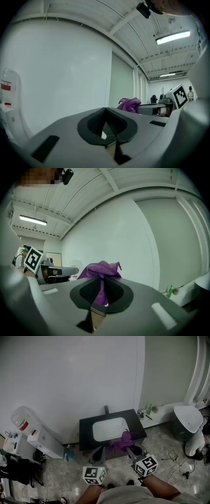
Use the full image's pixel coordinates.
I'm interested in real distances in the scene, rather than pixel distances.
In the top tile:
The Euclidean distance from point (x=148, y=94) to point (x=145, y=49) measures 398 cm.
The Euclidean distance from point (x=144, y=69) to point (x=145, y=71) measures 60 cm.
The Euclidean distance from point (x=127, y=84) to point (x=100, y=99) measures 133 cm.
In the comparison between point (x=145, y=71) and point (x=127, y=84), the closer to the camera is point (x=127, y=84).
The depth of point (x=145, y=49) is 141 cm.
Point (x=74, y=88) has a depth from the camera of 64 cm.
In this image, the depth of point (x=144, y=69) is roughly 248 cm.
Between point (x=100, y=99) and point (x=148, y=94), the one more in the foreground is point (x=100, y=99).
